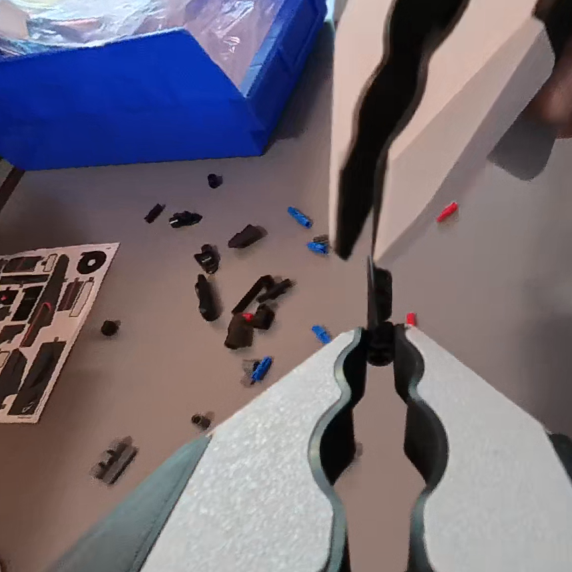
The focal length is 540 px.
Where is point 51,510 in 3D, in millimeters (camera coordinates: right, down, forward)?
(-130, 131, 317)

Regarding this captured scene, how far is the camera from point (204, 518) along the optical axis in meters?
0.077

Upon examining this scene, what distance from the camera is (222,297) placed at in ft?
1.214

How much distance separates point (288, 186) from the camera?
41.3 centimetres

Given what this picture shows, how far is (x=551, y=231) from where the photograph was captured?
0.295 meters

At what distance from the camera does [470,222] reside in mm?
324

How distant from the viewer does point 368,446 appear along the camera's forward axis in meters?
0.259

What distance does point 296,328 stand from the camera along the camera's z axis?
32.7cm

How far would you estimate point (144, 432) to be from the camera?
1.065ft

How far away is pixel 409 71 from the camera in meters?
0.157
